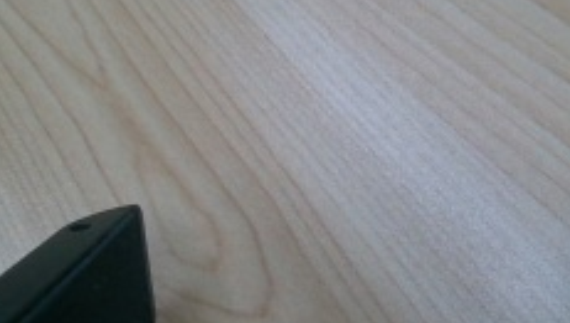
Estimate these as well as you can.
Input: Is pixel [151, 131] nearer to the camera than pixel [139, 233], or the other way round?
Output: Pixel [139, 233].
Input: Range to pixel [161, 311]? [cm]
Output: 10.1 centimeters.
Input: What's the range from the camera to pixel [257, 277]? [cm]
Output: 10.2 centimeters.
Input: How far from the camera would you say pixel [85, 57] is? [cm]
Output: 13.4 centimeters.
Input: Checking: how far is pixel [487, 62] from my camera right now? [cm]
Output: 12.2 centimeters.
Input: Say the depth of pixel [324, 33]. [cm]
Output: 13.1 centimeters.
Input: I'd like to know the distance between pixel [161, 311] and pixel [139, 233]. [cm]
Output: 2.6 centimeters.
